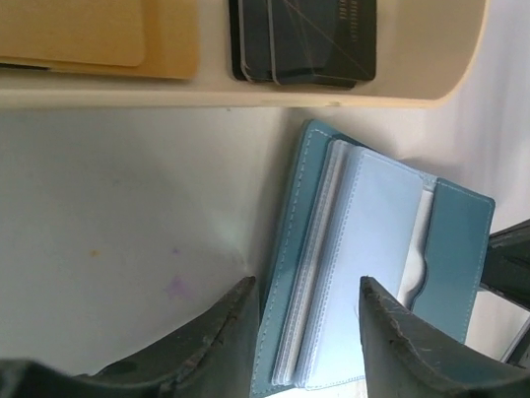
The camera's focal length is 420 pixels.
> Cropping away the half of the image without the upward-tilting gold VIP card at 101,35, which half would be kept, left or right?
left
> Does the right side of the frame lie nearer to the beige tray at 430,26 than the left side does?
yes
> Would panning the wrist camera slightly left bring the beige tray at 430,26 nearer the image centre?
no
